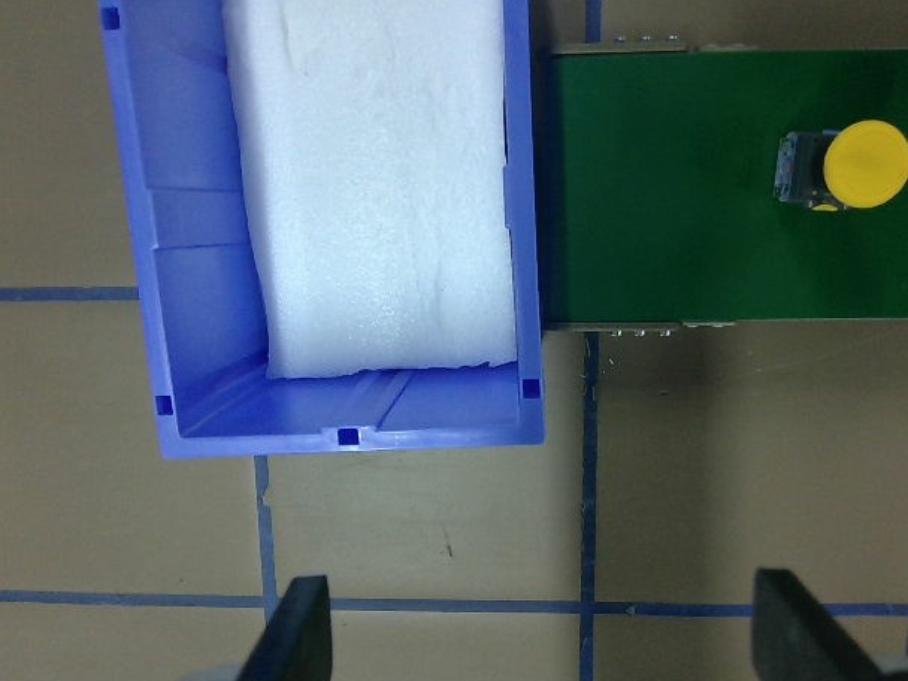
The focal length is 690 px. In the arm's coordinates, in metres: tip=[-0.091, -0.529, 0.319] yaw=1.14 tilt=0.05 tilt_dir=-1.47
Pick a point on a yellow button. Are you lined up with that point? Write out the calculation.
Yellow button: at (868, 163)
Where the gripper would land: (525, 405)
Offset right in the image ≈ 0.157 m
Offset up in the image ≈ 0.113 m
Image right, in the arm's axes = (cos(yaw), sin(yaw)) = (cos(1.14), sin(1.14)) = (0.418, 0.909)
Image up, in the arm's axes = (-sin(yaw), cos(yaw)) = (-0.909, 0.418)
Move = offset right × image right + offset up × image up = 0.157 × (0.418, 0.909) + 0.113 × (-0.909, 0.418) = (-0.037, 0.190) m
Target = tip + move = (-0.091, -0.529) + (-0.037, 0.190) = (-0.128, -0.339) m
Distance to move = √((-0.037)² + 0.190²) = 0.194 m
Lined up (within 0.02 m)? 0.194 ≥ 0.02, so no
